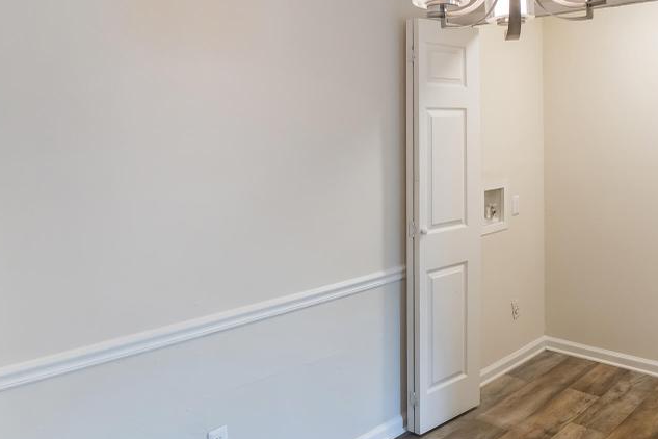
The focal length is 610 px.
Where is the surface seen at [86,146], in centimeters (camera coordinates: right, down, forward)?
(-78, -25, 208)

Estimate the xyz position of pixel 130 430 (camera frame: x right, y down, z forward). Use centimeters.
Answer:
(-67, 71, 226)

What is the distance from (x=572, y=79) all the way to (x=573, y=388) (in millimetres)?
1992

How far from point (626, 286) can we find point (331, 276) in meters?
2.19

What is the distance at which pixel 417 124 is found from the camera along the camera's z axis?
298 centimetres

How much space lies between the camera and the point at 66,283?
82.0 inches

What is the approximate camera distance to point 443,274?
3205 millimetres

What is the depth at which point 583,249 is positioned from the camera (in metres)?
4.03

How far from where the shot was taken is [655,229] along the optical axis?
12.1 feet

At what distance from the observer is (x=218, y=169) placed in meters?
2.40

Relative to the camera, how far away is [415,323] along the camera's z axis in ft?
10.2

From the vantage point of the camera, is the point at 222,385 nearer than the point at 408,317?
Yes

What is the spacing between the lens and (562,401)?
3489 millimetres

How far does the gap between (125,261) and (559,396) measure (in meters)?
2.61

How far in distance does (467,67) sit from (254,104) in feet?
4.30

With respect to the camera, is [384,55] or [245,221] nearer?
[245,221]

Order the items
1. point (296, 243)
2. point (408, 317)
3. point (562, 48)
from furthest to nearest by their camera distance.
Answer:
point (562, 48) > point (408, 317) > point (296, 243)

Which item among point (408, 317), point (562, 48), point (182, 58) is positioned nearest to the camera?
point (182, 58)

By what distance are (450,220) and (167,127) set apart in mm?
1587

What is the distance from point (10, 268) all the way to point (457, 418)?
2.35 meters

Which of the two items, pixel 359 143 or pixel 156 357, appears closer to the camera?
pixel 156 357

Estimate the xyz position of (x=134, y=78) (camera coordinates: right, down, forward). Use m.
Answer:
(-0.66, -0.49, 2.16)

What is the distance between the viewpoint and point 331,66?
8.95ft
